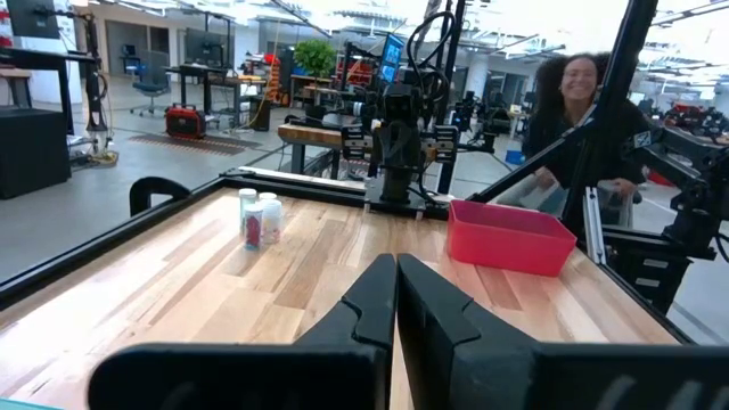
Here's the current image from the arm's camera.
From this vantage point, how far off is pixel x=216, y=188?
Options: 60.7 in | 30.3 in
30.3 in
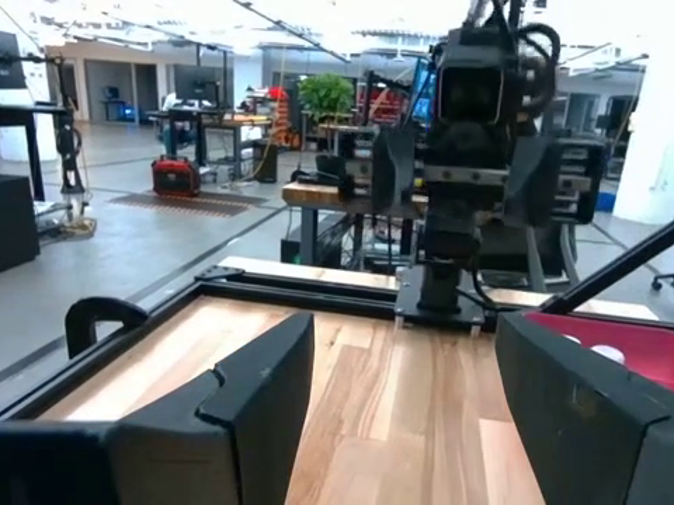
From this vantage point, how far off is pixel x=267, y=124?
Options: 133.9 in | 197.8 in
197.8 in
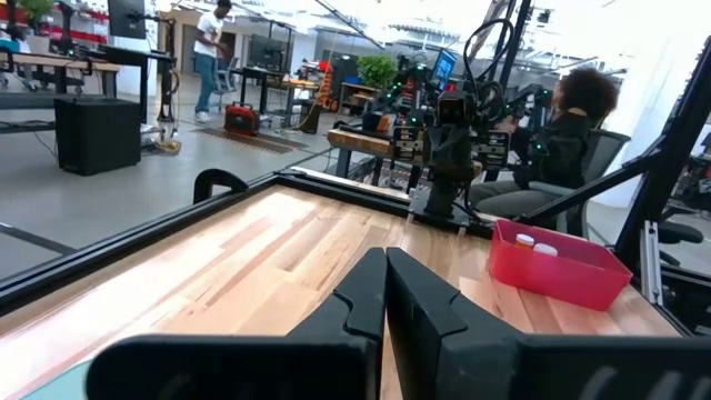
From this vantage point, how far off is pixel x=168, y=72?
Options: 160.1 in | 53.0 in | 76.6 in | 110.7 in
160.1 in
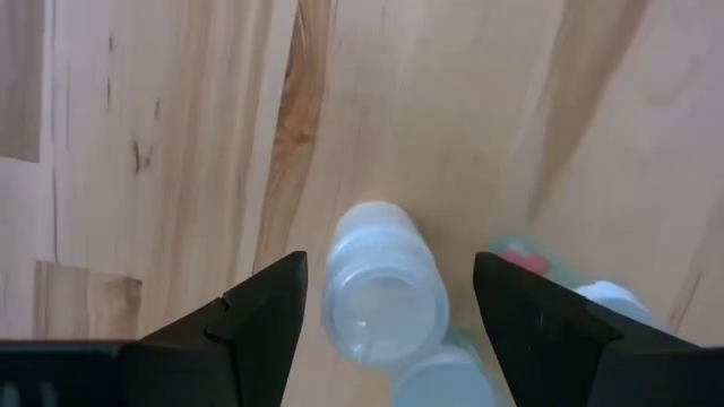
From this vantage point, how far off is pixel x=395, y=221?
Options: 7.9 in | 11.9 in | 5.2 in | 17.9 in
5.2 in
